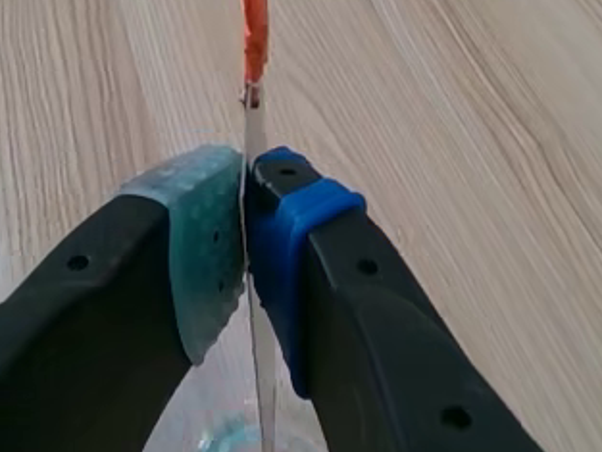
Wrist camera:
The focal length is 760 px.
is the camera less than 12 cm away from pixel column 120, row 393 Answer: yes
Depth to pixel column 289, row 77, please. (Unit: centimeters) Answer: Roughly 41.1 cm from the viewpoint.
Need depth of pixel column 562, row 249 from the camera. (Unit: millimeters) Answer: About 351 mm from the camera.
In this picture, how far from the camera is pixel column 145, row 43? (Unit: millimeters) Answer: The depth is 430 mm.
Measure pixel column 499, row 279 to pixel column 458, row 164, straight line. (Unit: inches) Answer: Approximately 2.6 in.
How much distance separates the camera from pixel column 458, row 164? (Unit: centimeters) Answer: Roughly 37.8 cm from the viewpoint.
